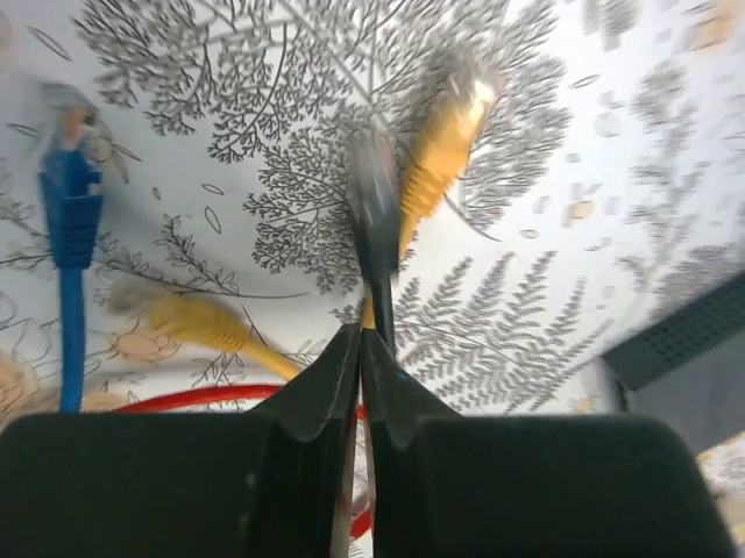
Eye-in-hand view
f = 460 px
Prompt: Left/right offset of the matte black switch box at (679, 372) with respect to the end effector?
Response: 0.158 m right

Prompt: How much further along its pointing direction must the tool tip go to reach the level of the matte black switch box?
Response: 0.029 m

